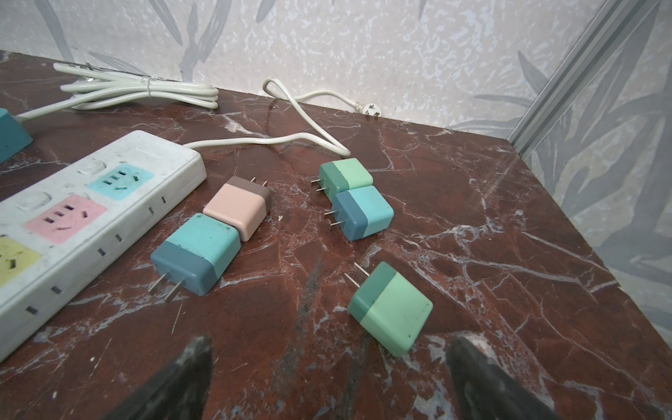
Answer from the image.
tool tip to the white power strip located at (78,217): 193 millimetres.
fingertip approach offset of the plug located at (192,258): 71 millimetres.
the plug located at (192,258) left/right of gripper: Left.
